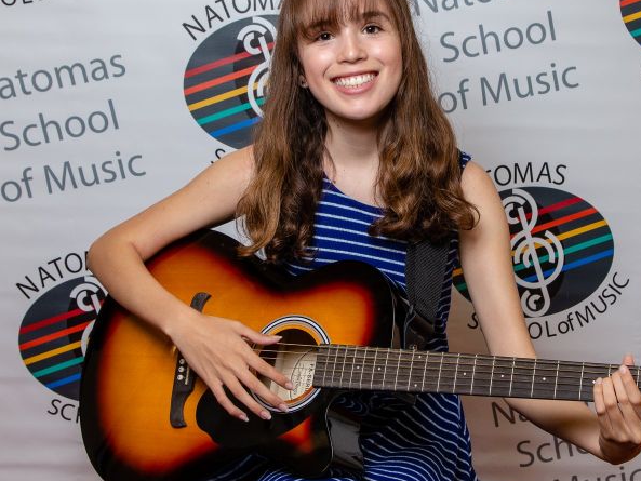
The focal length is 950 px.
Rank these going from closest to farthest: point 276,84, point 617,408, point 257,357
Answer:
point 617,408 < point 257,357 < point 276,84

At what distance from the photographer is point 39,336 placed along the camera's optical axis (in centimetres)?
273

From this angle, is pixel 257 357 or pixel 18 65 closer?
pixel 257 357

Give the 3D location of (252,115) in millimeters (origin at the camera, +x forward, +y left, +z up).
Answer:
(2579, 183, 338)

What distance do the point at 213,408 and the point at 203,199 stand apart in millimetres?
422

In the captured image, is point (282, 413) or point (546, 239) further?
point (546, 239)

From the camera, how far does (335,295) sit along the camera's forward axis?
158 centimetres

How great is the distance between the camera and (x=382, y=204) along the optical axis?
178 cm

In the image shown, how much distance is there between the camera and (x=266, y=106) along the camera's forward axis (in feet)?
6.15

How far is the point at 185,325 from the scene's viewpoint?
165 centimetres

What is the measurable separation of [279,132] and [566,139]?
103 centimetres

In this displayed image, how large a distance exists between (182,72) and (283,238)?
39.6 inches

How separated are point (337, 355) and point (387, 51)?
0.57 metres

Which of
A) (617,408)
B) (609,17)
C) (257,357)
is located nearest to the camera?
(617,408)

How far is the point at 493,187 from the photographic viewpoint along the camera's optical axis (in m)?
1.80

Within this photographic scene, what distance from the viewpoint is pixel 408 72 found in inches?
69.4

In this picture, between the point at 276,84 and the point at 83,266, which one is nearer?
the point at 276,84

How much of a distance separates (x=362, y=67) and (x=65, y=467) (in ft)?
5.42

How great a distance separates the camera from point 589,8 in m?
2.49

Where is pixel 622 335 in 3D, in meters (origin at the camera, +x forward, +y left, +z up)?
(2.59, -0.83, -0.26)

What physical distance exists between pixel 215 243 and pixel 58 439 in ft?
4.10

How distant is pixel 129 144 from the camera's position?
2.63 m

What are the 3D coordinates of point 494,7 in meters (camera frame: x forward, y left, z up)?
(2.50, -0.46, 0.62)
